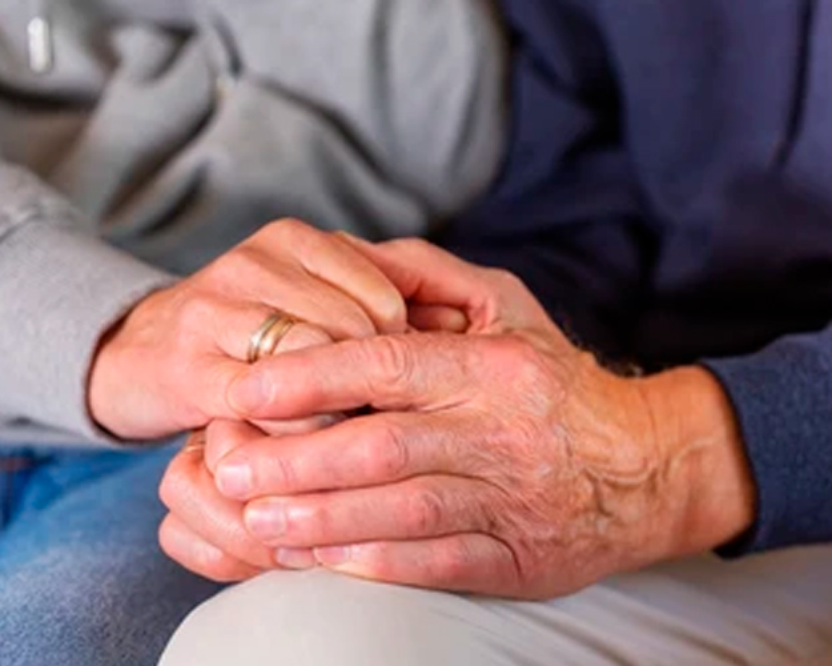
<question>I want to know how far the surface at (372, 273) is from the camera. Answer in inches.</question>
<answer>Roughly 27.9 in.</answer>
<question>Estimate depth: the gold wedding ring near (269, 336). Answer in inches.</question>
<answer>Depth: 27.1 in.</answer>
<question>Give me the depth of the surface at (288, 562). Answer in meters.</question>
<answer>The camera is 0.676 m from the surface at (288, 562).</answer>
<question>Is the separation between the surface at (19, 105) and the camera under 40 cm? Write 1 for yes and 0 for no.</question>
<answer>0</answer>
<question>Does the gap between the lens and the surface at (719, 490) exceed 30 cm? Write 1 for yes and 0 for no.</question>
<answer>1</answer>
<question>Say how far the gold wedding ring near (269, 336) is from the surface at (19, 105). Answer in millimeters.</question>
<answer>Just about 235 mm.</answer>
